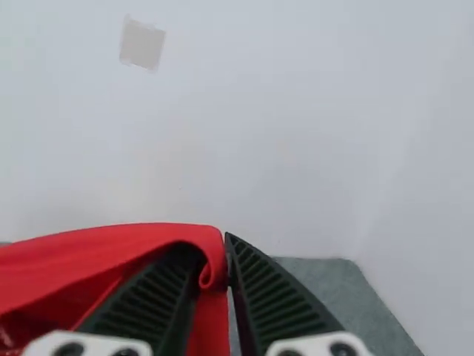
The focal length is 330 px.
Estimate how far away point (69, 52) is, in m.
0.479
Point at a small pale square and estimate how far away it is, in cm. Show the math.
Location: (142, 42)
Edge pixels: (135, 65), (146, 24)
Span in pixels = sqrt((146 - 135)^2 + (65 - 24)^2) = 42 px
Real span: about 6.0 cm
Distance = focal length * real span / span in pixels = 330 * 6.0 / 42 = 47.1 cm
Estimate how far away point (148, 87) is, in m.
0.525
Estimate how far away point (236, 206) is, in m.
0.660
